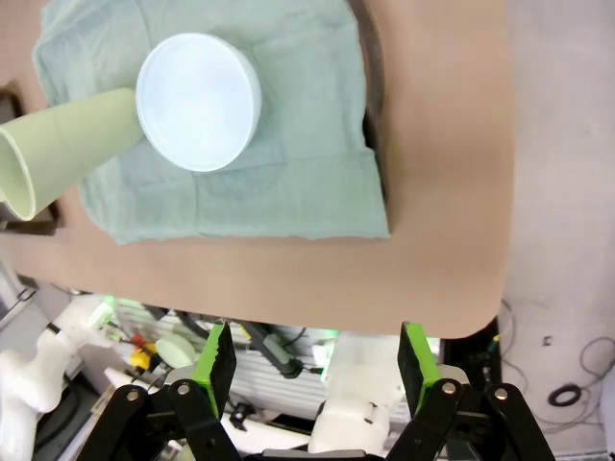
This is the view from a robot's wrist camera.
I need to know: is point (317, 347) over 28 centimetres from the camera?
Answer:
yes
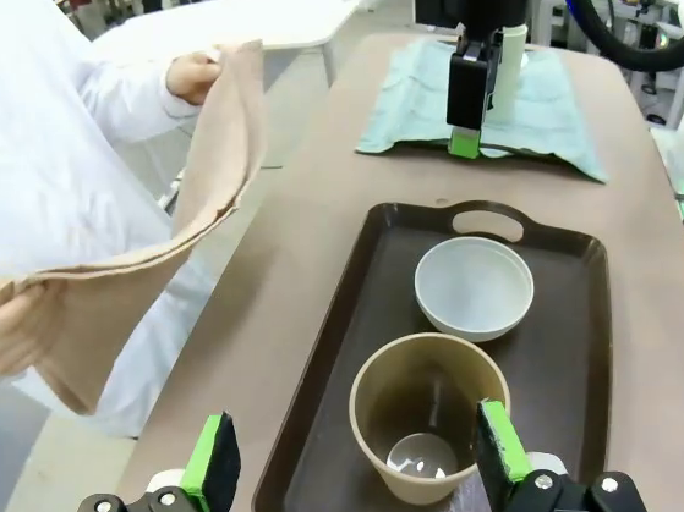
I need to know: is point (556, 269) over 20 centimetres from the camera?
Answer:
yes
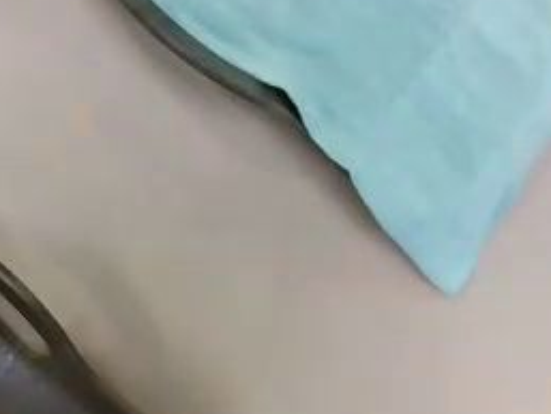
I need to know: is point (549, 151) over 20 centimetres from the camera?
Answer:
yes
